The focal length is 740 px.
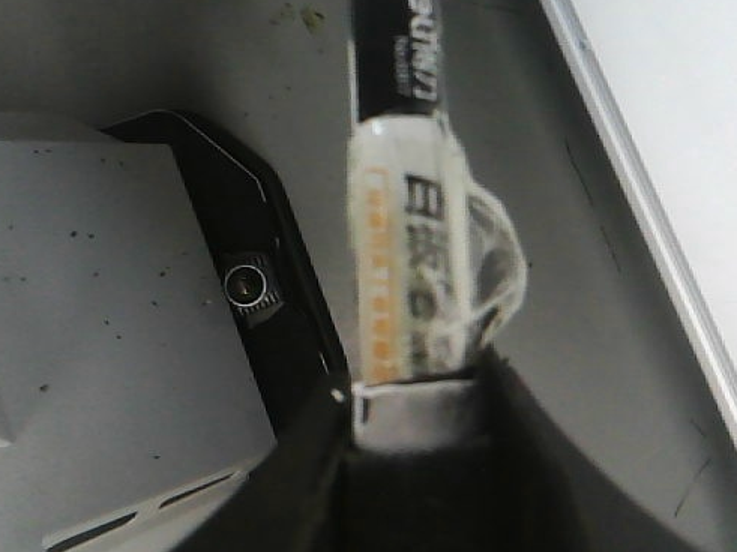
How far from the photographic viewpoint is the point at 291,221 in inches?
40.68

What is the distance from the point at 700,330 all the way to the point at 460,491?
0.331m

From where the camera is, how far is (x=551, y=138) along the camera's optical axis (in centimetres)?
104.4

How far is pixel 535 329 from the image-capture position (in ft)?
3.375

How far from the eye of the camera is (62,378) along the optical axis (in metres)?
0.572

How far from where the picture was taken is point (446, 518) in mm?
81

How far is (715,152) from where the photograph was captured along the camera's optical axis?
1.104ft

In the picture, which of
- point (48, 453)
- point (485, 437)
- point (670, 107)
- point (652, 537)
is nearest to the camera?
point (652, 537)

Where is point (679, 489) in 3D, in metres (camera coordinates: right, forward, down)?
(0.420, 1.006, 0.288)

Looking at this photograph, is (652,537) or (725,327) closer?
(652,537)

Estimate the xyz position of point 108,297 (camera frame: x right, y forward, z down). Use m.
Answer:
(-0.223, 0.656, 0.018)

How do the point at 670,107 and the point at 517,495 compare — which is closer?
the point at 517,495

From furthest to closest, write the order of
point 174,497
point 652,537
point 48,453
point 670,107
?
point 174,497
point 48,453
point 670,107
point 652,537

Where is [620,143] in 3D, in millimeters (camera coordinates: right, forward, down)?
(132, 377, -69)

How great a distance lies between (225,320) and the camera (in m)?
0.838

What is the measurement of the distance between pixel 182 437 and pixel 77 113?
1.893 ft

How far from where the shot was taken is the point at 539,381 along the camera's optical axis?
1024mm

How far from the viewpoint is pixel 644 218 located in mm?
377

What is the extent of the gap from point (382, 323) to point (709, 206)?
11.57 inches

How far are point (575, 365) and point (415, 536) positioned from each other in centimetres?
98.6

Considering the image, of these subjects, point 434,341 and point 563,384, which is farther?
point 563,384

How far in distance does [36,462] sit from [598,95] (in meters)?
0.434
